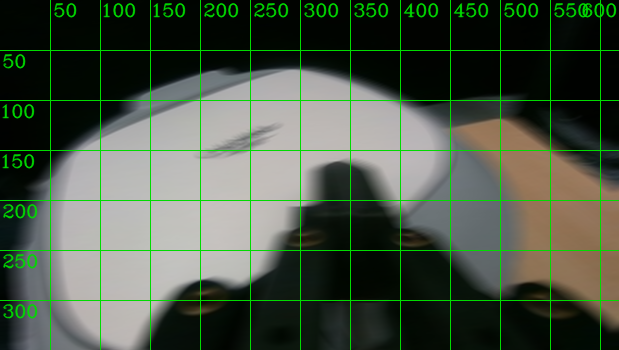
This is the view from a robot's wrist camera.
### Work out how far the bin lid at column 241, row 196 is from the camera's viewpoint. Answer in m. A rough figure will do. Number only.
0.13

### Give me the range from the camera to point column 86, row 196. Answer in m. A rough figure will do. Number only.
0.14

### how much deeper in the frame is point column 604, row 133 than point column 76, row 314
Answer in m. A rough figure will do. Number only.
1.18

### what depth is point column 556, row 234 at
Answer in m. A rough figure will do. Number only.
0.39

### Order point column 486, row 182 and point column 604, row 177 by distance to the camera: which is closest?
point column 486, row 182

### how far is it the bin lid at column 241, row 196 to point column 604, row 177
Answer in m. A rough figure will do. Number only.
1.62

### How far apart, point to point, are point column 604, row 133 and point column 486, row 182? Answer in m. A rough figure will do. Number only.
1.62

